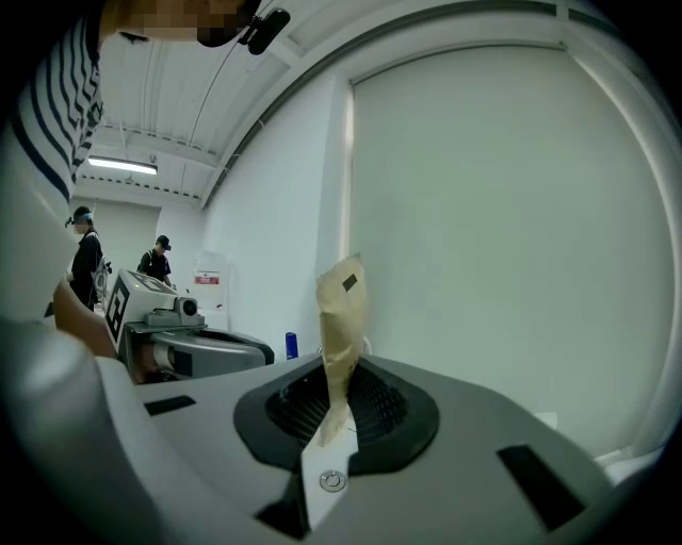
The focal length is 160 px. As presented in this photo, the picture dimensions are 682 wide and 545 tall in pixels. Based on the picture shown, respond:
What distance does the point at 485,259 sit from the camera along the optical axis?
1.228 ft

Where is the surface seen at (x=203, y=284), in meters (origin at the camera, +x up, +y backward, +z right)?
(-0.087, -0.970, -1.031)

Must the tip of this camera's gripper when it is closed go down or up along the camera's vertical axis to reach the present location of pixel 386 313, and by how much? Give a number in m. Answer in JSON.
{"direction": "down", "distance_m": 0.089}

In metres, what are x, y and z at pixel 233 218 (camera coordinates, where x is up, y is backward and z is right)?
(0.492, -1.253, -0.980)

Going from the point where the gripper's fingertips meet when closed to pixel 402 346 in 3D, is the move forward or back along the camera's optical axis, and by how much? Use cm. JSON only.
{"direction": "forward", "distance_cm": 39.2}

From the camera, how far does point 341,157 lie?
26.30 inches

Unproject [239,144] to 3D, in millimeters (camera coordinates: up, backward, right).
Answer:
(1604, -1474, -1283)

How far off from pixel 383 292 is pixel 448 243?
0.270m

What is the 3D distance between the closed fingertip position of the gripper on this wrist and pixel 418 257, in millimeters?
477

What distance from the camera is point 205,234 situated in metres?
2.461

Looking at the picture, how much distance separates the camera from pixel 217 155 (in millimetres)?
1645

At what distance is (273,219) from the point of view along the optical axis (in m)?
0.776

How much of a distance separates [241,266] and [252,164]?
939mm

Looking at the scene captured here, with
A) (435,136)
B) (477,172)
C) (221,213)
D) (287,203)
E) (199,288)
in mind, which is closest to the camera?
(477,172)

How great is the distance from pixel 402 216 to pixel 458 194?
8.08 inches

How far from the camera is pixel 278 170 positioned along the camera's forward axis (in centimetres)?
81.1

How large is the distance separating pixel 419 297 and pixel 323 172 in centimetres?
58.1

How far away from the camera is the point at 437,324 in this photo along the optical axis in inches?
17.41

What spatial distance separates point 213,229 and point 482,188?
9.038 feet

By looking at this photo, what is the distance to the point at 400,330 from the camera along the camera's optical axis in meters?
0.511

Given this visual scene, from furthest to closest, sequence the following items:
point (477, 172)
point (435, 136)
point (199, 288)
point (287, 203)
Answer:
point (199, 288) → point (287, 203) → point (435, 136) → point (477, 172)

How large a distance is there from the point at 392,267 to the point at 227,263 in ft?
4.236

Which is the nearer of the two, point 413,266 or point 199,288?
point 413,266

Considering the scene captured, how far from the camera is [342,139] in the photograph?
2.211ft

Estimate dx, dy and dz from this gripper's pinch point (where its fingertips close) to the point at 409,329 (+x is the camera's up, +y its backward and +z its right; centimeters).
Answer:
(-13.3, -38.6, 22.8)

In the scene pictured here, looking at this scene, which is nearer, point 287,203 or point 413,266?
point 413,266
